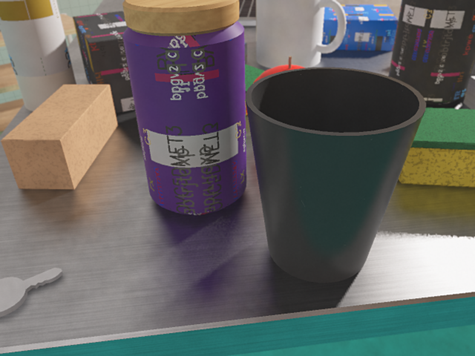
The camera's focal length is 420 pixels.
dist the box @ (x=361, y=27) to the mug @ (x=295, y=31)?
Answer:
0.132 meters
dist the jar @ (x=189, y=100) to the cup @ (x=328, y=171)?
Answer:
0.100 meters
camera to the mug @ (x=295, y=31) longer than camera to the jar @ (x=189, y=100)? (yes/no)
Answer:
yes
